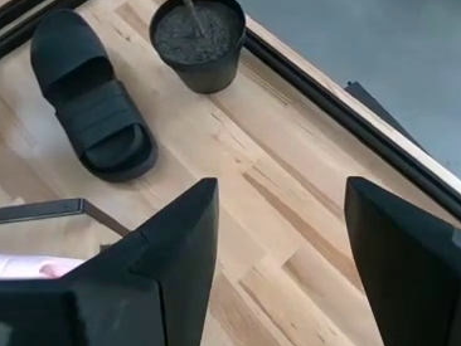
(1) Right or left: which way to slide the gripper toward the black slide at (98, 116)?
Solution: left
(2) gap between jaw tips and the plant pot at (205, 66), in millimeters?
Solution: 402 millimeters
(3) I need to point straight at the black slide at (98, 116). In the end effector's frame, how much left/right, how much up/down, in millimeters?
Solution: left by 197 millimeters / down by 114 millimeters
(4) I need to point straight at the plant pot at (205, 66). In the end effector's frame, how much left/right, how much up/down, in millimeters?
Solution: left by 63 millimeters / down by 53 millimeters
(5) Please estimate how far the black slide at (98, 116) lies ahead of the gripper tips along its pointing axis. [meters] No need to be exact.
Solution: 0.38 meters
